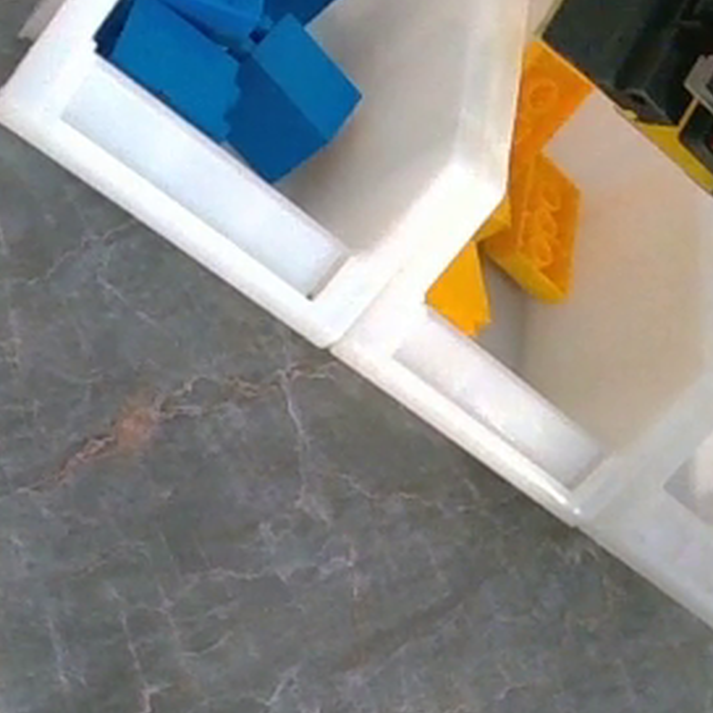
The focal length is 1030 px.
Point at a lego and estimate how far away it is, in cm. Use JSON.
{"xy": [297, 100], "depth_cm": 33.1}
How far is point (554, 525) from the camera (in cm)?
39.5
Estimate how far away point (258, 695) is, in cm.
28.6
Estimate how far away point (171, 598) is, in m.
0.280
